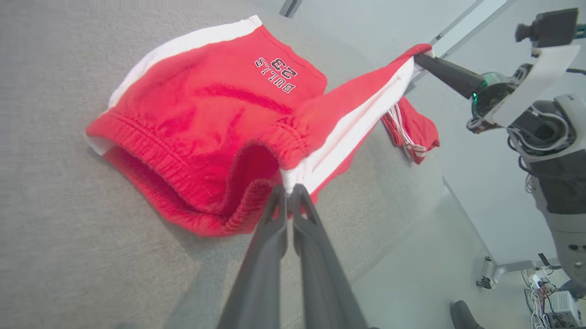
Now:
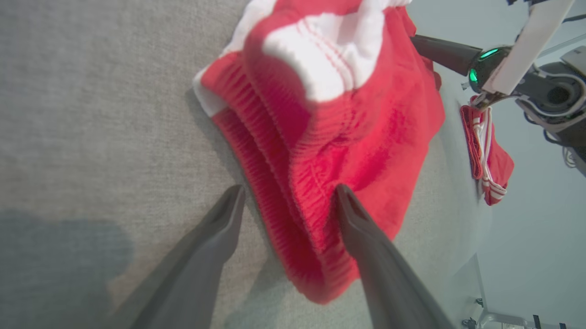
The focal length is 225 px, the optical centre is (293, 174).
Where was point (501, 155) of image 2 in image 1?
[418, 119]
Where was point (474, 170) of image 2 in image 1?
[393, 139]
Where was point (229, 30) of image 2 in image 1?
[107, 102]
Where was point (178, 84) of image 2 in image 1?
[73, 146]
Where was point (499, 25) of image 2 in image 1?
[405, 11]
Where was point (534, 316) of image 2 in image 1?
[540, 255]
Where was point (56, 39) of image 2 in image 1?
out of view
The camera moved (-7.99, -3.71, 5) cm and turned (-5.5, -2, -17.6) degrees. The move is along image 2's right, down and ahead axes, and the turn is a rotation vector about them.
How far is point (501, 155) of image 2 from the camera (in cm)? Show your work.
Same point in image 1: (418, 119)
Lens distortion: too large to triangulate
Depth by eye ≈ 41.2 cm
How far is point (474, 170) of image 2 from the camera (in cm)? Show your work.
Same point in image 1: (393, 139)
Lens distortion: small
Corrected for the turn = (393, 139) rotated by (5.5, 2, 17.6) degrees = (413, 150)
Parallax in x = 413 - 474 = -61 px
Pixels from centre = 413 - 293 = 120 px
Depth = (focal length · move right - pixels from centre · move ahead) / parallax = (225 · (-7.99) - 120 · 5) / (-61) = (-1797.75 - 600) / (-61) = -2397.75 / (-61) = 39.3 cm
